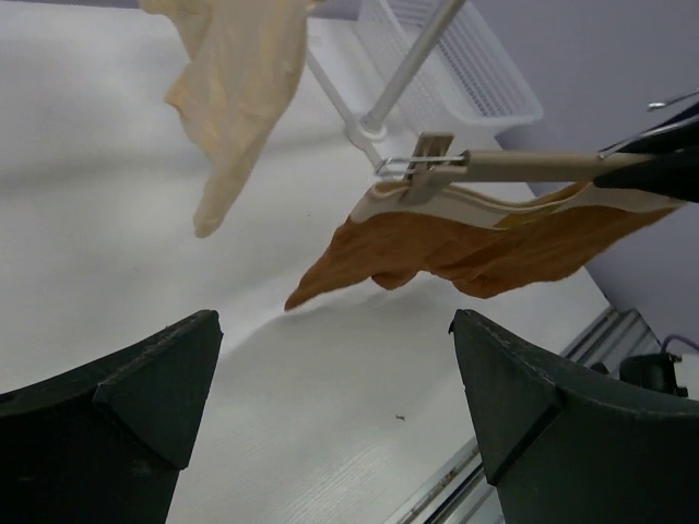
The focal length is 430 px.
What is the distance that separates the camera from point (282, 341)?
458 millimetres

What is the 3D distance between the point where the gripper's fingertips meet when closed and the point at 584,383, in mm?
86

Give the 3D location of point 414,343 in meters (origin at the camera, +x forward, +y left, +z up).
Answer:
(0.541, -0.078, -0.095)

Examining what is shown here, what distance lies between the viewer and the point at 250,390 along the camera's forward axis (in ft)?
1.377

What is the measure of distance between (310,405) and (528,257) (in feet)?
0.850

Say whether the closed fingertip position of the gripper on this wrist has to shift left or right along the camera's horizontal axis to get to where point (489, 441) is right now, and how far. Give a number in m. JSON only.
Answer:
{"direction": "right", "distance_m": 0.042}

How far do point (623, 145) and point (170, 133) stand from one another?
0.461 m

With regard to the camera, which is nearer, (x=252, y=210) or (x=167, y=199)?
(x=167, y=199)

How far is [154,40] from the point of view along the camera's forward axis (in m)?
0.552

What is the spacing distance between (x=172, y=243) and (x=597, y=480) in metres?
0.448

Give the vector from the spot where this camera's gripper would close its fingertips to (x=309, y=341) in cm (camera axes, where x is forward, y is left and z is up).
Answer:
(32.4, 4.2, -6.4)

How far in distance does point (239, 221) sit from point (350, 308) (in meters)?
0.166

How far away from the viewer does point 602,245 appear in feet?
1.198

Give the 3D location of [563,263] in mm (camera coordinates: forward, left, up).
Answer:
(398, -197, 4)

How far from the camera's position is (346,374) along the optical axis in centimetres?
47.8

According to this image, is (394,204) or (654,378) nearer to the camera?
(394,204)

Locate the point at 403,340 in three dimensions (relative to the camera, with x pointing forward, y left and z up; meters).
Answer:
(0.535, -0.064, -0.090)

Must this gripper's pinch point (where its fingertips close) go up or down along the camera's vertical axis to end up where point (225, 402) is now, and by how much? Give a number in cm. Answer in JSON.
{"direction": "down", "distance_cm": 11.1}

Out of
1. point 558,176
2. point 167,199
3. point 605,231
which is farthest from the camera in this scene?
point 167,199

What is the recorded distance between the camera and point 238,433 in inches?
15.65

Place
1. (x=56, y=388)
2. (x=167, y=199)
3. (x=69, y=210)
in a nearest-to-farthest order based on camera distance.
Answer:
1. (x=56, y=388)
2. (x=69, y=210)
3. (x=167, y=199)

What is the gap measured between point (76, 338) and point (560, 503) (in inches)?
15.86

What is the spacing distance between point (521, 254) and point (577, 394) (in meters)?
0.328

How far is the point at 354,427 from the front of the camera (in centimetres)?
45.5

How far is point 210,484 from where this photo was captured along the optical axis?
369 mm

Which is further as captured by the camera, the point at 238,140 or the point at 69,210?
the point at 69,210

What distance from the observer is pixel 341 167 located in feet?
2.021
